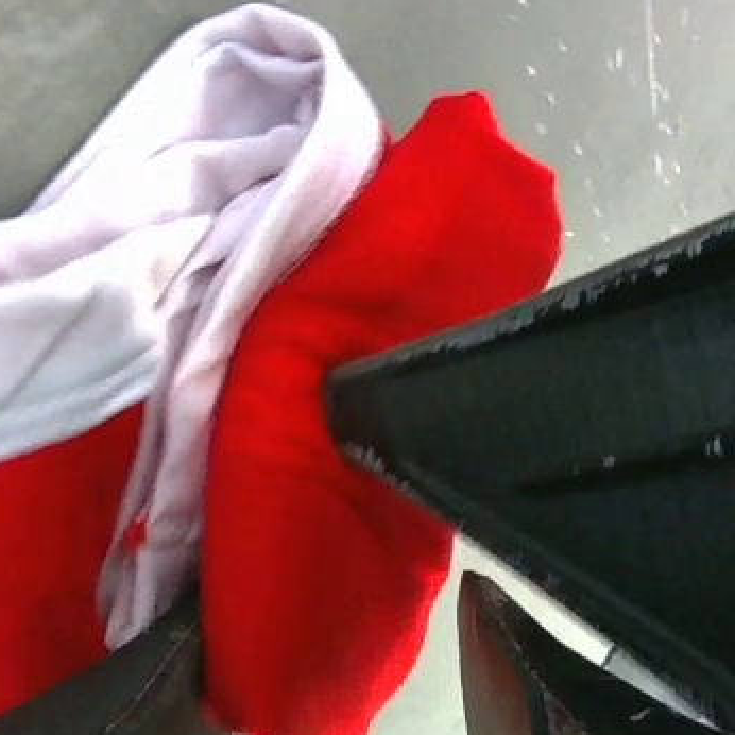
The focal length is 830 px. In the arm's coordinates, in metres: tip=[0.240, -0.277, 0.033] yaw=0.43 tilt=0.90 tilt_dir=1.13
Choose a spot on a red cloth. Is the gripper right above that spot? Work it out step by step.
Red cloth: at (323, 568)
Where the gripper would land: (343, 596)
Gap right in the picture ~ -0.013 m
Gap up in the picture ~ 0.014 m
Picture right, in the arm's axes = (cos(yaw), sin(yaw)) = (cos(0.43), sin(0.43)) = (0.909, 0.417)
Picture up, in the arm's axes = (-sin(yaw), cos(yaw)) = (-0.417, 0.909)
Move = gap right * picture right + gap up * picture up = -0.013 * (0.909, 0.417) + 0.014 * (-0.417, 0.909) = (-0.018, 0.007) m
New position = tip + move = (0.240, -0.277) + (-0.018, 0.007) = (0.222, -0.270) m
Length of the move = sqrt((-0.018)**2 + 0.007**2) = 0.019 m
Lined up (within 0.02 m)? 0.019 < 0.02, so yes
